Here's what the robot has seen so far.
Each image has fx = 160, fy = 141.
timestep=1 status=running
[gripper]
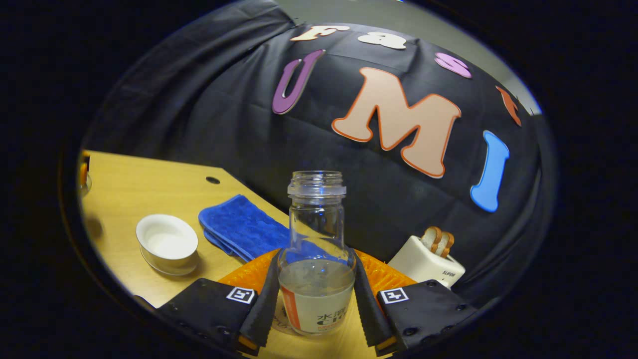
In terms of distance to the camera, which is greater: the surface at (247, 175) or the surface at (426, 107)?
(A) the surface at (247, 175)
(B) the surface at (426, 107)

(A) the surface at (247, 175)

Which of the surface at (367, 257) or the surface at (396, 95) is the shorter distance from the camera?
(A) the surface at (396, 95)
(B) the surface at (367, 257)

(B) the surface at (367, 257)

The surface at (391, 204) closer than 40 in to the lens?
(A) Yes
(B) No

(A) Yes

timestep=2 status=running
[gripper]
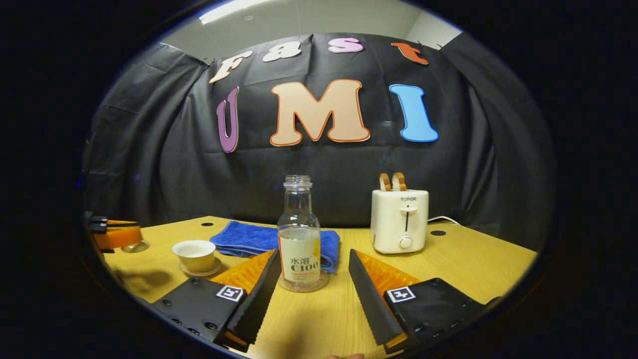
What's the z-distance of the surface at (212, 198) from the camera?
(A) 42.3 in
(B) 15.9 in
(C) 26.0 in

(C) 26.0 in

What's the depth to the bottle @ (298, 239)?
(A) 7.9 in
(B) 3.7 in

(A) 7.9 in

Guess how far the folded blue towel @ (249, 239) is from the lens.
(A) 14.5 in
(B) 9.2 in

(A) 14.5 in

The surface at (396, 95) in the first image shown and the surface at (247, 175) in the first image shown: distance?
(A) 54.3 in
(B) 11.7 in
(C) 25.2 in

(C) 25.2 in

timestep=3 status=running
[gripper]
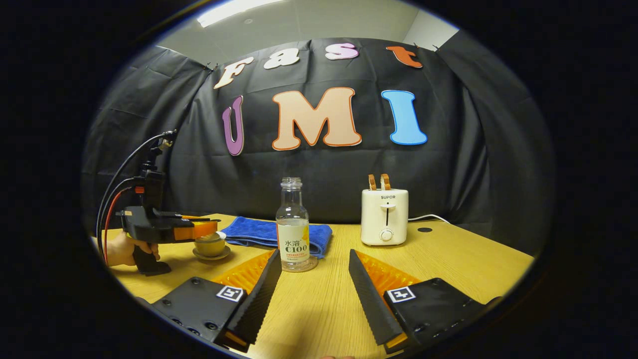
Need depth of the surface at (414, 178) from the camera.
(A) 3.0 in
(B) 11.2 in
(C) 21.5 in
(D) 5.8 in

(C) 21.5 in

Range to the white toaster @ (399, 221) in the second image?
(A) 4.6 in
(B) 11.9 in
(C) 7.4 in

(B) 11.9 in

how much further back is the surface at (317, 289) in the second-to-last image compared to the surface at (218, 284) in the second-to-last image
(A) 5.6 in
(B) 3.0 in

(A) 5.6 in

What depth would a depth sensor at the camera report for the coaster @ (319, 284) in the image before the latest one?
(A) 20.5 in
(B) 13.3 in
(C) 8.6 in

(C) 8.6 in

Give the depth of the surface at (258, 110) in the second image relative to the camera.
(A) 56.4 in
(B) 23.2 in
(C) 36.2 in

(B) 23.2 in

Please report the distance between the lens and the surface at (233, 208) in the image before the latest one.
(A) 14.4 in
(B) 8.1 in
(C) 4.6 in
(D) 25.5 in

(D) 25.5 in

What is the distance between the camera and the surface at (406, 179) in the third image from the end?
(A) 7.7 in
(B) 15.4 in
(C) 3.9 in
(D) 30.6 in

(B) 15.4 in

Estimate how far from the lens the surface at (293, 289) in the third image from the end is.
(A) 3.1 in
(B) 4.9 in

(A) 3.1 in

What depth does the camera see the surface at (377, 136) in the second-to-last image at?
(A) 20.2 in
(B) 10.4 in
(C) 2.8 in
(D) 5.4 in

(A) 20.2 in

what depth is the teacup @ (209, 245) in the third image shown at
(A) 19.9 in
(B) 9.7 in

(B) 9.7 in

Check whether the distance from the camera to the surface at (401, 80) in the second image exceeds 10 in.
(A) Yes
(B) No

(A) Yes

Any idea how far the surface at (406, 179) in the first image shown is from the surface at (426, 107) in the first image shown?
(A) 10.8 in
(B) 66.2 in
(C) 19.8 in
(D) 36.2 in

(A) 10.8 in

